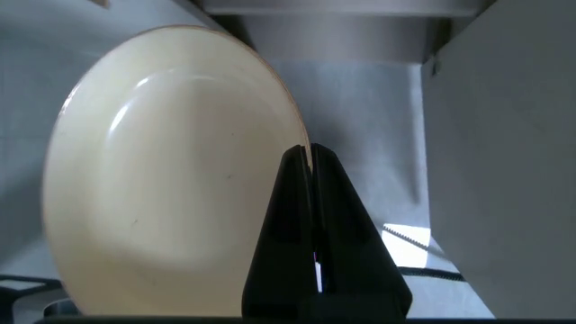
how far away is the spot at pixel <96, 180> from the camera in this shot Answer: 18.6 cm
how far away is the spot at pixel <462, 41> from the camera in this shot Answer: 38.7 cm
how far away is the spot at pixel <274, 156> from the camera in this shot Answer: 17.3 cm
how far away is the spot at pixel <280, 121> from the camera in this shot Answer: 16.8 cm
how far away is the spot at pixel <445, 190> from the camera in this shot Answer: 54.7 cm
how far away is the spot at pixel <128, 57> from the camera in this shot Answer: 17.4 cm
